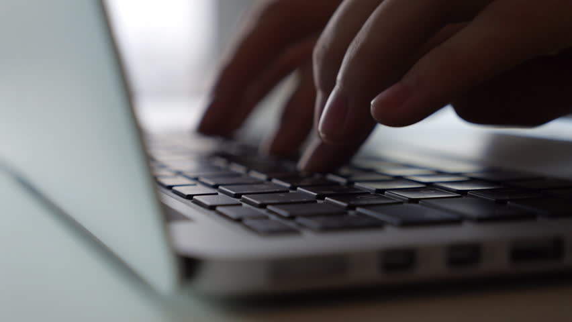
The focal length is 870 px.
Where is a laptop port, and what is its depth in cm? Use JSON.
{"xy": [537, 250], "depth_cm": 19.4}
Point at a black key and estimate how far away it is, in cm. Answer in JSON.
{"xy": [480, 208], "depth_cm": 21.9}
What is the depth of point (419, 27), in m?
0.26
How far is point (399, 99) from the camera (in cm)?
24.6
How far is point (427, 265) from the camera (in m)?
0.19
